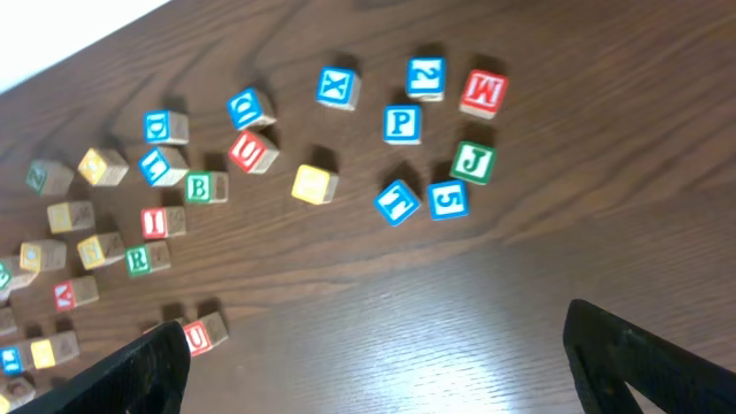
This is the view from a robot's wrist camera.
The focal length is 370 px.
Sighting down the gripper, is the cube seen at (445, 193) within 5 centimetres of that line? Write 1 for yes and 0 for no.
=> 0
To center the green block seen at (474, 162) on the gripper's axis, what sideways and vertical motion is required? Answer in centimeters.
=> 8.9 centimetres to the right, then 2.5 centimetres down
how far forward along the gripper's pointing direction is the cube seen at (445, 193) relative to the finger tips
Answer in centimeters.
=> approximately 21.9 centimetres
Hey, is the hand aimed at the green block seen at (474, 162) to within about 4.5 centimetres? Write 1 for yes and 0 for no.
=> 0
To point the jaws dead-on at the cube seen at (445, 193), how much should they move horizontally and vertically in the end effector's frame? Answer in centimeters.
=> 6.7 centimetres to the right, then 5.1 centimetres down
